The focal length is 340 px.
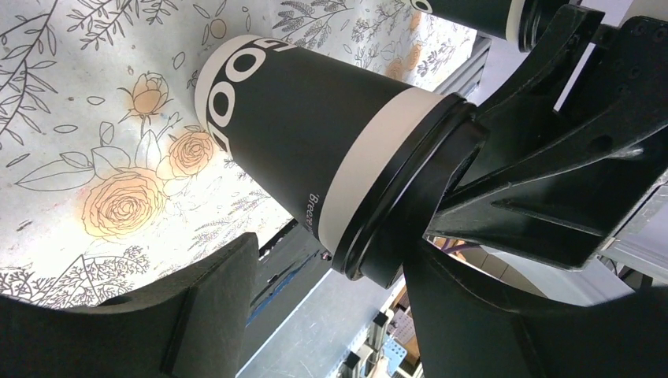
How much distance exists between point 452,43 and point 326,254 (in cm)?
30.5

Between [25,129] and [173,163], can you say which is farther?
[173,163]

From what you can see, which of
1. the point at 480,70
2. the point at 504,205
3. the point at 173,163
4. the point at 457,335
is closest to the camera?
the point at 457,335

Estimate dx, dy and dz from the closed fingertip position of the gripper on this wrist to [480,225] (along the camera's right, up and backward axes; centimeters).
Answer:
(7.1, 0.3, -1.1)

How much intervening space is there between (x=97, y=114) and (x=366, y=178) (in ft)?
0.376

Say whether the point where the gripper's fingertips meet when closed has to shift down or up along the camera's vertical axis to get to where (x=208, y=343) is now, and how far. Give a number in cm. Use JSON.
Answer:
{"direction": "down", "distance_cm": 2.2}

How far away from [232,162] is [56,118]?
0.309 feet

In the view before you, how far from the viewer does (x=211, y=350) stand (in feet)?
0.302

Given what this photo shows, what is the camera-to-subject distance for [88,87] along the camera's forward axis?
131mm

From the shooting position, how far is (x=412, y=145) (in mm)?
108

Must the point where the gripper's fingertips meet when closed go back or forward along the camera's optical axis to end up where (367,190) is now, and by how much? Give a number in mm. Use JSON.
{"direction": "back", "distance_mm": 39}

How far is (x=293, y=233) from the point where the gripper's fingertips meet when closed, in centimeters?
16.3

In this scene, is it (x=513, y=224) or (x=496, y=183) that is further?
(x=513, y=224)

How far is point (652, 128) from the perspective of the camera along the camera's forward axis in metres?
0.117

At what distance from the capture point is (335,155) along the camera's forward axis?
117 millimetres

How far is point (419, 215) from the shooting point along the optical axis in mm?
111

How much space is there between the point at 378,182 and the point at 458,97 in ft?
0.138

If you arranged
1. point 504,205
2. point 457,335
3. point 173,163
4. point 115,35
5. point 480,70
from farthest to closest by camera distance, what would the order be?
point 480,70
point 173,163
point 504,205
point 115,35
point 457,335

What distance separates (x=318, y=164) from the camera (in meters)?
0.121

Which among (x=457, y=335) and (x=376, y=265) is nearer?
(x=457, y=335)

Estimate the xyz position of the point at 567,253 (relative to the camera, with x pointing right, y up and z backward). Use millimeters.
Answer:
(111, -29, -160)

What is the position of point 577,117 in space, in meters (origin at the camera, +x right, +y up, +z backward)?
(0.118, 0.037, -0.164)

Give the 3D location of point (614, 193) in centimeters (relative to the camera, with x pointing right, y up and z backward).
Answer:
(11.9, 0.0, -14.2)

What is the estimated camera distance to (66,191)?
14.1 centimetres

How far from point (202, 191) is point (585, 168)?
0.196 metres

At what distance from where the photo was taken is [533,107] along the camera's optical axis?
168 millimetres

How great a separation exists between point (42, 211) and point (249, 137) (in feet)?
0.294
